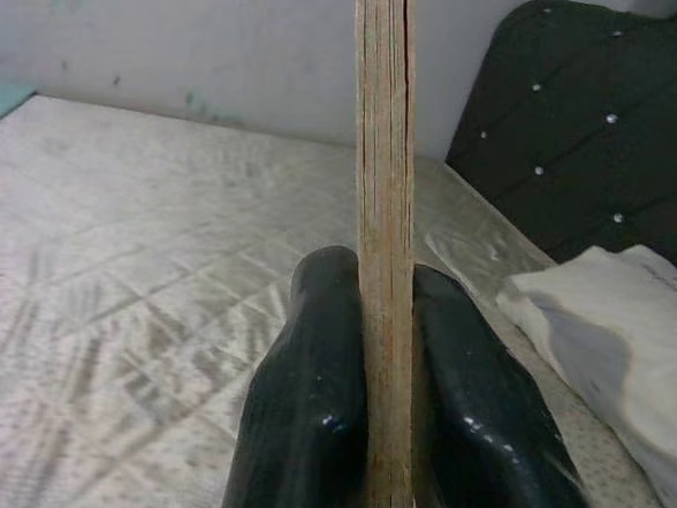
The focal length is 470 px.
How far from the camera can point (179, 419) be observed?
51.7cm

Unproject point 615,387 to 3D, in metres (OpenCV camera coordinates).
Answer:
(0.392, 0.189, 0.658)

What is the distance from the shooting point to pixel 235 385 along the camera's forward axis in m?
0.575

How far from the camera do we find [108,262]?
70.8cm

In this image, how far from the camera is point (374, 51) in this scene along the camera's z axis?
0.076 metres

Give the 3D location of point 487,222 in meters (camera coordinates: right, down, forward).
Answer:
(0.395, -0.082, 1.235)

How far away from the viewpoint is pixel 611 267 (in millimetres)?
824

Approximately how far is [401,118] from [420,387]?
4.1 cm

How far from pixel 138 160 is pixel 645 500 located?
1.051m

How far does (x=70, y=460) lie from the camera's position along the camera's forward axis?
45.3 centimetres

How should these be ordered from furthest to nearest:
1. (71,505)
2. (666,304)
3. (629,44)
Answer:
(629,44)
(666,304)
(71,505)

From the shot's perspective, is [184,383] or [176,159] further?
[176,159]

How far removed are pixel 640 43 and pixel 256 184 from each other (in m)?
0.880

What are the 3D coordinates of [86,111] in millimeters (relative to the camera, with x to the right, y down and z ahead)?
(-617, -350, 1155)

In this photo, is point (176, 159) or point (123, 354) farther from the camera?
point (176, 159)

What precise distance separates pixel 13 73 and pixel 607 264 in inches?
54.88

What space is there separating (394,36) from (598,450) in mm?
746

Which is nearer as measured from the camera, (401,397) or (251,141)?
(401,397)

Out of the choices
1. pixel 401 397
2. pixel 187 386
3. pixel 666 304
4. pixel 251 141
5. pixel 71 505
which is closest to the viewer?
pixel 401 397

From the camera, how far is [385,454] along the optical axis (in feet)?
0.228

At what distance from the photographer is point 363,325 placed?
0.236ft

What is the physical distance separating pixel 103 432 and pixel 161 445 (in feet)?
0.196

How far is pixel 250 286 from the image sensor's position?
2.453 ft
